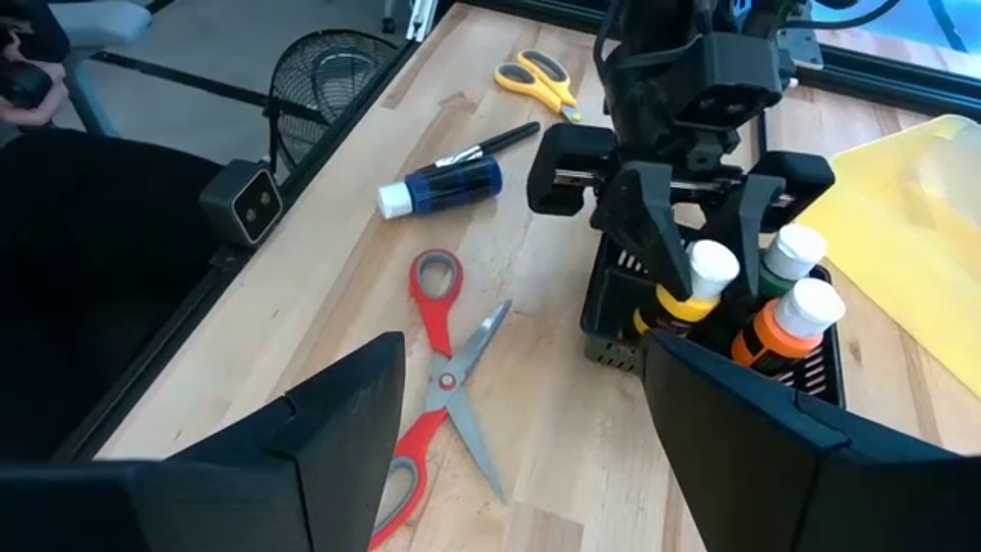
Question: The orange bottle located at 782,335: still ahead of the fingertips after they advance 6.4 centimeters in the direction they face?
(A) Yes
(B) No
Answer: A

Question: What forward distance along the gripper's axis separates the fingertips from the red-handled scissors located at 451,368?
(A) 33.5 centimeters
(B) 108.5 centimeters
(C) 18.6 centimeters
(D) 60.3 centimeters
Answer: C

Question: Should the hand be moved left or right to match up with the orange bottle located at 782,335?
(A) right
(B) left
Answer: A

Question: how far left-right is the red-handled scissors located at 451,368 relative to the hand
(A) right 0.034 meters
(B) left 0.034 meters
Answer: B

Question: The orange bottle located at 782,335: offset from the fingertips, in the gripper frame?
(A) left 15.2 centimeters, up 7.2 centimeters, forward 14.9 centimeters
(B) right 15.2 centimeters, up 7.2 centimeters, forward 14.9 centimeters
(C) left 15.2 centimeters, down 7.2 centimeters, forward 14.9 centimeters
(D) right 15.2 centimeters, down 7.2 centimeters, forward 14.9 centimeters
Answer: D

